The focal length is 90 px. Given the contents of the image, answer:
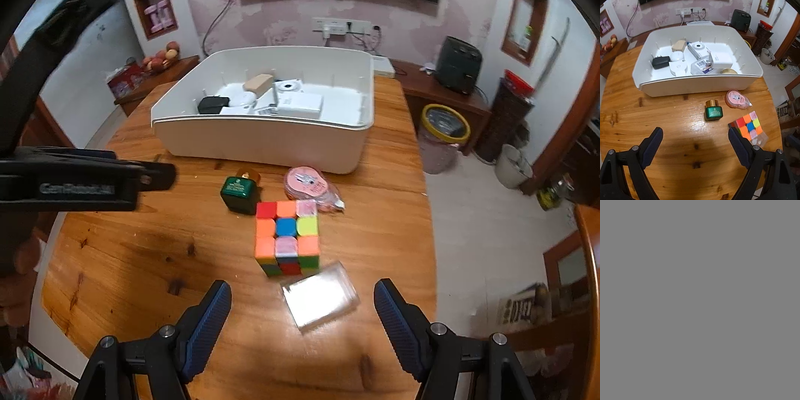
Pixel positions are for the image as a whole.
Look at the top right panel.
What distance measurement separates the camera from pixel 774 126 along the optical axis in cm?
22.1

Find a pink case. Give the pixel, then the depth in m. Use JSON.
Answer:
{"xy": [737, 99], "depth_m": 0.230}

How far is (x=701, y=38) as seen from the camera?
0.31 m

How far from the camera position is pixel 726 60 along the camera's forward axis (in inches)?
8.76

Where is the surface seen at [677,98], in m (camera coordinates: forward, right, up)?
(0.242, -0.058, 0.004)

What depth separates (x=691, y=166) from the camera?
0.18 metres

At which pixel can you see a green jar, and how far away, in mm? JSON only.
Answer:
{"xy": [713, 112], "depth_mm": 195}

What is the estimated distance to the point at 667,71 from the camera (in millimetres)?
272

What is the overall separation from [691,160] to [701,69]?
22.7cm

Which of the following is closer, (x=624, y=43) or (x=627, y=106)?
(x=627, y=106)

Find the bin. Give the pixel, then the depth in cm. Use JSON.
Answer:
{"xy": [694, 85], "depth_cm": 20.3}

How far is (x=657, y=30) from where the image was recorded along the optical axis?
0.24 metres

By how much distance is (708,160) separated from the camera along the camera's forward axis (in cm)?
18.9

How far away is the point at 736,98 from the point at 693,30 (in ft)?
0.90

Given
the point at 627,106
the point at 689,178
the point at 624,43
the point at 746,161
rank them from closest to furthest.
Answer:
the point at 746,161, the point at 689,178, the point at 627,106, the point at 624,43

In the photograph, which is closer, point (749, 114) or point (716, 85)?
point (749, 114)

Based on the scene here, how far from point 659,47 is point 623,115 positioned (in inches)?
11.18

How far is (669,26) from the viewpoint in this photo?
900 mm

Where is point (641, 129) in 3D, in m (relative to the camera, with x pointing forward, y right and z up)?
(0.207, -0.155, -0.078)

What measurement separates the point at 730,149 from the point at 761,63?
152.1 cm
